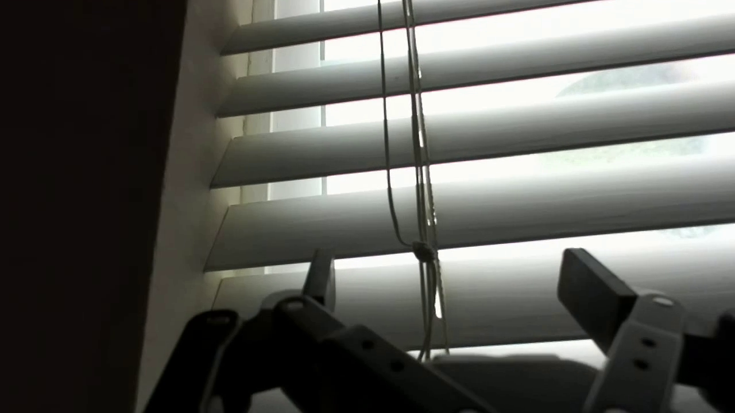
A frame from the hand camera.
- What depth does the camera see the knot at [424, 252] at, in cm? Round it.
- 20cm
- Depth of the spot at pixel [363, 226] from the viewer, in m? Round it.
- 0.21m
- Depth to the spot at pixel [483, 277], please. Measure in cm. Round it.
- 20cm
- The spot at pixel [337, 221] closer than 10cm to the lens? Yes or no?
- no
